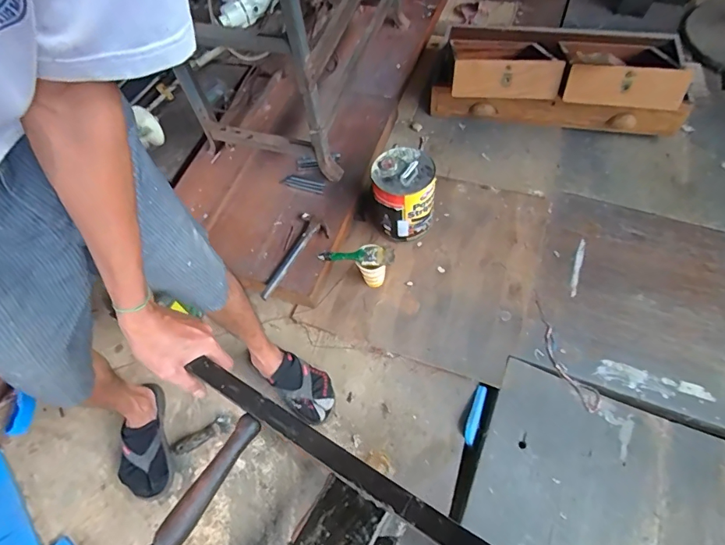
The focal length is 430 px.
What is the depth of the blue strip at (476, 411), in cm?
101.2
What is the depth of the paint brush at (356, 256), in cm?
109.7
